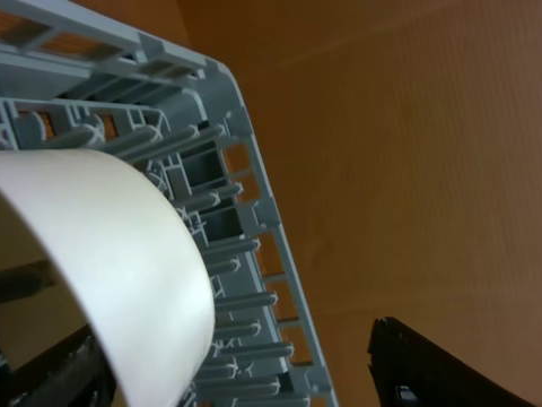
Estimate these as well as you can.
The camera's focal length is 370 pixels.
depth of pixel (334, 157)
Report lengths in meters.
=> 0.519 meters.
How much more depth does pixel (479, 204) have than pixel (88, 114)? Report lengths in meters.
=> 0.218 meters.
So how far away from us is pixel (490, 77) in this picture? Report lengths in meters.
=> 0.453 meters.
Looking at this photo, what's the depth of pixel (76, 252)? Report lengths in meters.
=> 0.083 meters.
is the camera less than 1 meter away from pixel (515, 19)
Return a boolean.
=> True
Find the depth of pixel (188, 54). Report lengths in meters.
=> 0.267 meters.
